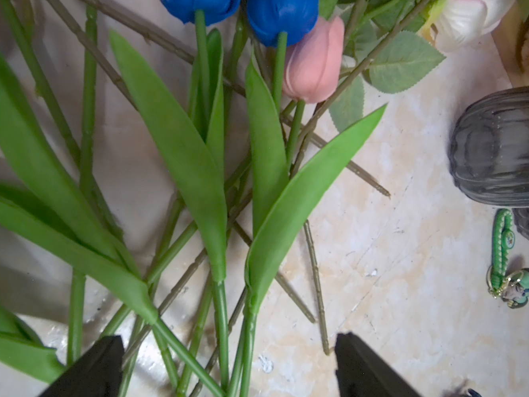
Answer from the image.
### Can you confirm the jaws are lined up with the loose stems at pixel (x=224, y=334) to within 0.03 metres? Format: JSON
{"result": false}

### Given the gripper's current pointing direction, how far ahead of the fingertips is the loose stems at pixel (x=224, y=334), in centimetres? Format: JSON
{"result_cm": 4.0}

